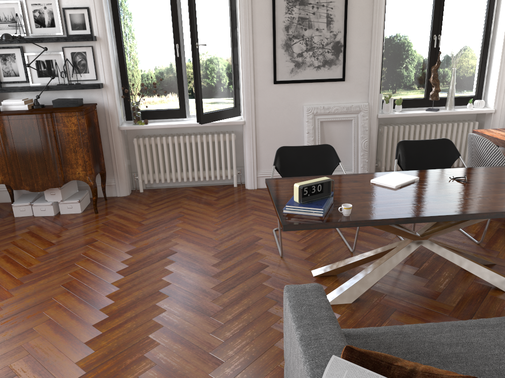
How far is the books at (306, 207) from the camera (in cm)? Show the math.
Opposite edges: (285, 204), (329, 205)
Actual span: about 29.3 cm
Span in pixels = sqrt((329 - 285)^2 + (205 - 204)^2) = 44 px
Focal length: about 440 px
Depth = focal length * actual span / span in pixels = 440 * 29.3 / 44 = 293.0 cm
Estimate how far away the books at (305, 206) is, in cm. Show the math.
Opposite edges: (286, 202), (332, 202)
Actual span: about 30.3 cm
Span in pixels = 332 - 286 = 46 px
Depth = focal length * actual span / span in pixels = 440 * 30.3 / 46 = 289.8 cm
